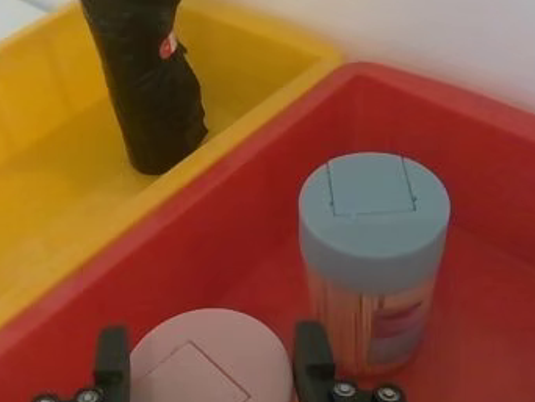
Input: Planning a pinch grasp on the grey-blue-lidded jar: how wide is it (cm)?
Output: 4.3 cm.
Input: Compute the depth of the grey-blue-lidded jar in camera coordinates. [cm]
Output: 20.3 cm.
